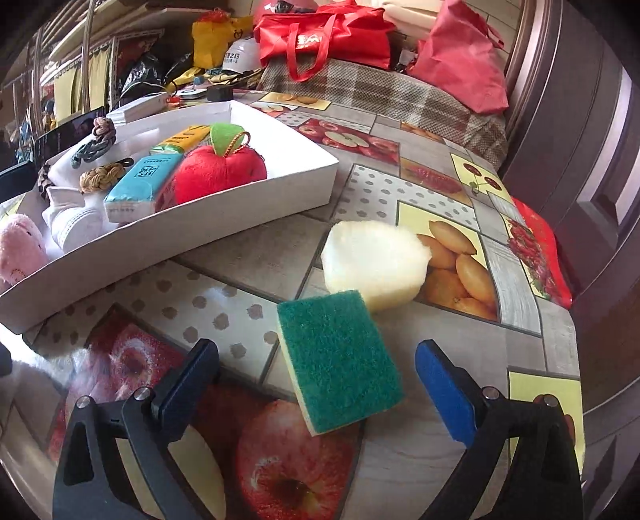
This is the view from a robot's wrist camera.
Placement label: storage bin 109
Q1. Estimate how far the table near (524, 275) lies from the surface at (260, 359) in the physical scene.
A1. 26.1 centimeters

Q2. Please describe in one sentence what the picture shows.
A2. The picture shows a robotic gripper over a table with a fruit-patterned covering, on which there are a sponge, a pale rounded object and a white box of assorted items, with bags in the background.

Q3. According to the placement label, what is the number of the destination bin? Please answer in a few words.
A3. Storage bin 109

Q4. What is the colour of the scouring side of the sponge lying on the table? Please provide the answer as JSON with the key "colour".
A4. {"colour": "green"}

Q5. Compare the depth of the surface at (154, 247) and the surface at (194, 95); which is closer to the camera?
A5. The surface at (154, 247)

Q6. Depth ordering question: the surface at (498, 225) in front of the table near (524, 275) relative to the camera?
A6. No

Q7. i need the depth for the surface at (131, 258)
A7. 12.0 centimeters

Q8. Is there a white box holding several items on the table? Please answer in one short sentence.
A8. Yes, a white box on the table holds several items.

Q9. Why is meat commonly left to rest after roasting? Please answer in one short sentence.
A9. Resting helps the meat retain its juices when it is carved.

